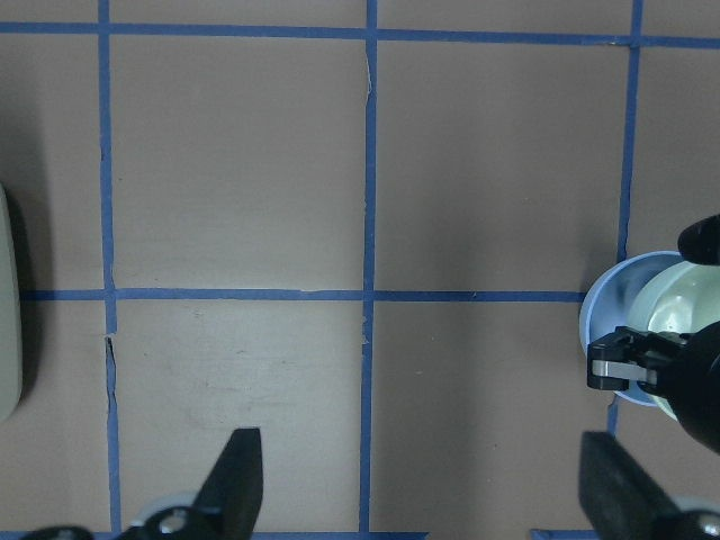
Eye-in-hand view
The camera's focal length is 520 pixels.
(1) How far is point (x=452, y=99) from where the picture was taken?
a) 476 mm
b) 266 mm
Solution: a) 476 mm
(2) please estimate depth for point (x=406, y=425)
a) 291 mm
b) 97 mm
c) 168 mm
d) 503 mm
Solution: d) 503 mm
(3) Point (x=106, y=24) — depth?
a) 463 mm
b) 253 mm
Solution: a) 463 mm
